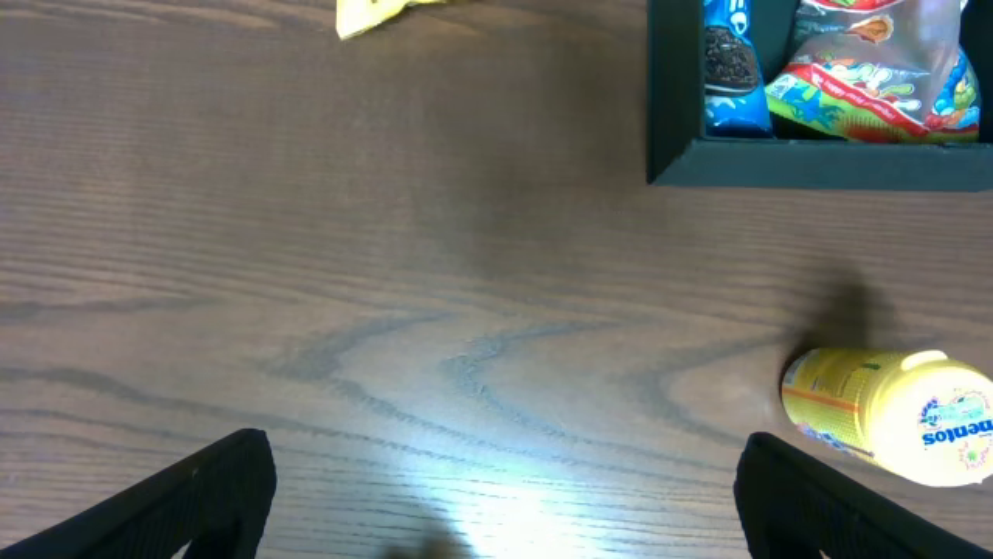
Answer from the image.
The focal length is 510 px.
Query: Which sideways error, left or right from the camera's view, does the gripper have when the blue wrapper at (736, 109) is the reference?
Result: Left.
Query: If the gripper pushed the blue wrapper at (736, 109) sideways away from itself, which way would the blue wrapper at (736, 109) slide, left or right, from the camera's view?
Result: Right.
